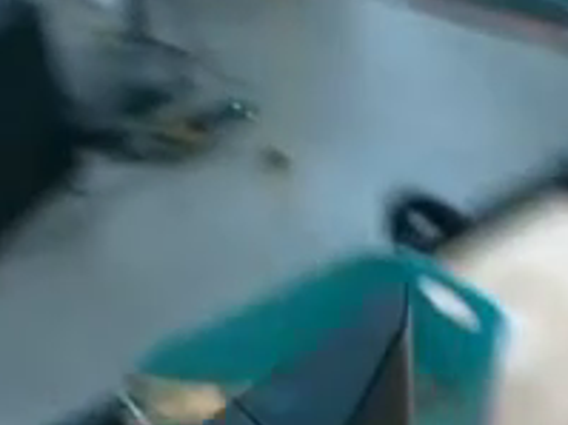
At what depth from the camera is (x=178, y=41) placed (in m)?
4.323

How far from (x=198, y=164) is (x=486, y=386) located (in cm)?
276.0

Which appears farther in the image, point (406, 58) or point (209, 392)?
point (406, 58)

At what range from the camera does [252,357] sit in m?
0.604

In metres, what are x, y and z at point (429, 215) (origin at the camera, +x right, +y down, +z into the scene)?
(0.124, 0.002, 0.778)

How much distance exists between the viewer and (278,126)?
3485mm

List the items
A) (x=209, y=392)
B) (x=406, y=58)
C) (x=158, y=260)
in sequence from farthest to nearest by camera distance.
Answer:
(x=406, y=58) → (x=158, y=260) → (x=209, y=392)

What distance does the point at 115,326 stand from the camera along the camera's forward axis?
2405mm

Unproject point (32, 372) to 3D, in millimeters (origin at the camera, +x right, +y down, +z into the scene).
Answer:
(-554, 359, 2258)

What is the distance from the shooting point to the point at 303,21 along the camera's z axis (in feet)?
15.030

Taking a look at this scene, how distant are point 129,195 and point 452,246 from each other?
2386 mm

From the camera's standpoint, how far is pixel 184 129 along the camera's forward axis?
3.489m

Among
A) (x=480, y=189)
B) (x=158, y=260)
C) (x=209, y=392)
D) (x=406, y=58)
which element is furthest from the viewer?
(x=406, y=58)

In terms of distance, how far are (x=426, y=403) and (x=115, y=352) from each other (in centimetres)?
178.3

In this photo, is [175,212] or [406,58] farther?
[406,58]

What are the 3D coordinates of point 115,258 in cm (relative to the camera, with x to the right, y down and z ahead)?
(-45.3, 12.4, 271.9)

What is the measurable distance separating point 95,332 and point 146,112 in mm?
1457

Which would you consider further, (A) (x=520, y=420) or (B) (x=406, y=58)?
(B) (x=406, y=58)

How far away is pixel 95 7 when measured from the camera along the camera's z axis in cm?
415.1

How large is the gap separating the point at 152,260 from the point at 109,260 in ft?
0.385

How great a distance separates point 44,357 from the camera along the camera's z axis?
230.1 centimetres

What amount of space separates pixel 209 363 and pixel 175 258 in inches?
83.60

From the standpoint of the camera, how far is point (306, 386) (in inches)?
3.13
